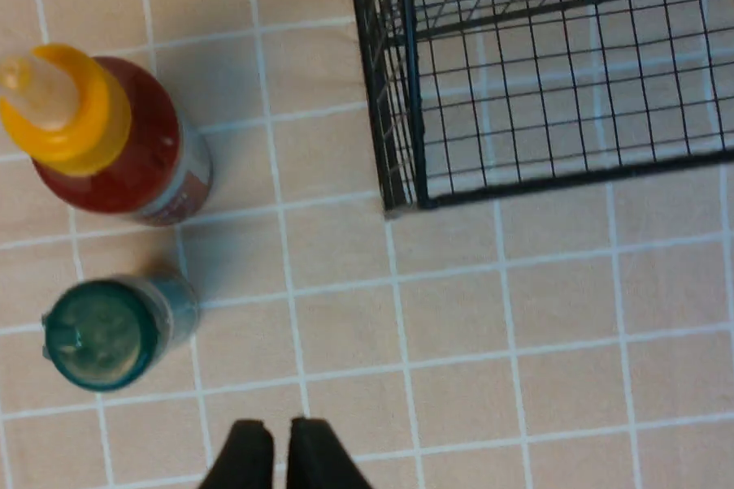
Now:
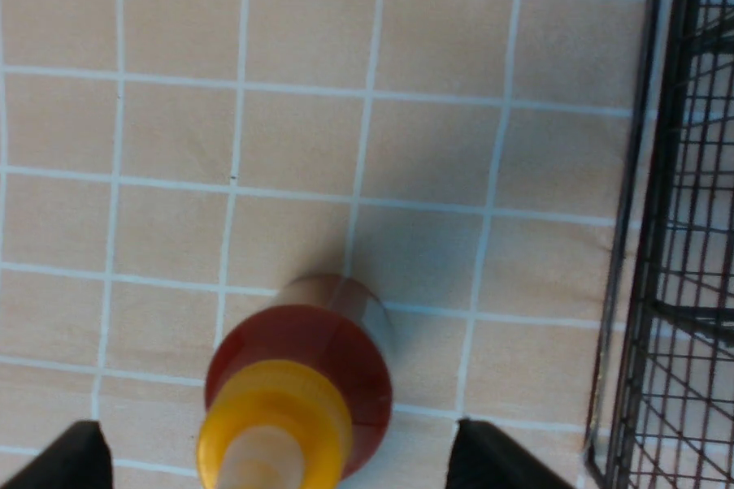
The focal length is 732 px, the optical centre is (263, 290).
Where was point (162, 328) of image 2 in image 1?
[18, 198]
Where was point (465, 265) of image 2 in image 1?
[252, 80]
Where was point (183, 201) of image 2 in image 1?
hidden
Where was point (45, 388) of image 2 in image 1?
out of view
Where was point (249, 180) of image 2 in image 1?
hidden
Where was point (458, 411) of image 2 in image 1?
[279, 202]
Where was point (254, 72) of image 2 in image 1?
out of view
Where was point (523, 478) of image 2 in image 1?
on the gripper
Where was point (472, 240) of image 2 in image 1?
[253, 58]
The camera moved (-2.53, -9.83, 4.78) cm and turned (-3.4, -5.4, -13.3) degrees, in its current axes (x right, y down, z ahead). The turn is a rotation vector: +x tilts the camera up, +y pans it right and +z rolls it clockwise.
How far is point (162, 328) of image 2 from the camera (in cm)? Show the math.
In image 1: (18, 198)
Lens distortion: small
With the camera's turn undone = (18, 198) rotated by (3.4, 5.4, 13.3) degrees = (122, 111)
Shift in y = 111 − 328 = -217 px
Pixels from centre = 111 − 290 = -179 px
Depth = (focal length × move down − pixels from centre × move ahead) / shift = (732 × (-9.83) − (-179) × 4.78) / (-217) = (-7195.56 − (-855.62)) / (-217) = -6339.94 / (-217) = 29.2 cm
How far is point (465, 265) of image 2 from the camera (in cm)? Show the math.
In image 1: (252, 80)
Lens distortion: small
With the camera's turn undone = (252, 80) rotated by (3.4, 5.4, 13.3) degrees = (376, 42)
Shift in y = 42 − 265 = -223 px
Pixels from centre = 42 − 290 = -248 px
Depth = (focal length × move down − pixels from centre × move ahead) / shift = (732 × (-9.83) − (-248) × 4.78) / (-223) = (-7195.56 − (-1185.44)) / (-223) = -6010.12 / (-223) = 27.0 cm
